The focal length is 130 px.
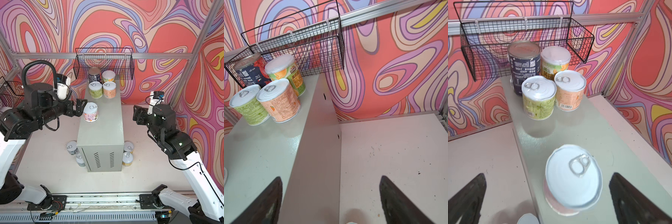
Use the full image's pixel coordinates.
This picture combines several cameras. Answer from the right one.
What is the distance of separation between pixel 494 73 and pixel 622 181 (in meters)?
0.57

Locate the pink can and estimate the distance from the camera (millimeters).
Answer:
[573,180], 166 millimeters

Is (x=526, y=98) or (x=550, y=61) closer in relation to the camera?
(x=526, y=98)

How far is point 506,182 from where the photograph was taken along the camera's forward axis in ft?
1.65

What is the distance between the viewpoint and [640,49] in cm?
70.8

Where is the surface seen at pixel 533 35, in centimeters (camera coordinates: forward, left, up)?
(49.1, 10.7, 28.8)

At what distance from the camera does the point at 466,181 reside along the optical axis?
479 millimetres

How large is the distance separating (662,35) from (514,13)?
65.0 centimetres

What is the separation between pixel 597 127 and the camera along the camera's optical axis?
303mm

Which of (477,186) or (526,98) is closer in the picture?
(477,186)

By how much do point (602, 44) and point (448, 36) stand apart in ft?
2.23

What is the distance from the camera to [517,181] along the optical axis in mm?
514

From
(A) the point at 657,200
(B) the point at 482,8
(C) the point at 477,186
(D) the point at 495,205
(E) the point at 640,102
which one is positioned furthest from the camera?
(E) the point at 640,102

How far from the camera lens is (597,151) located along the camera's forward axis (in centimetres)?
26.7

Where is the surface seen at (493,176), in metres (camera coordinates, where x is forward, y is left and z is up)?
(0.507, 0.282, -0.257)

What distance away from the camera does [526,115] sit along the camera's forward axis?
0.957 feet

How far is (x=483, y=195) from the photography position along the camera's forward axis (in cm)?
8.8

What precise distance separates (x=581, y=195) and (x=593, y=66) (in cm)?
73.0
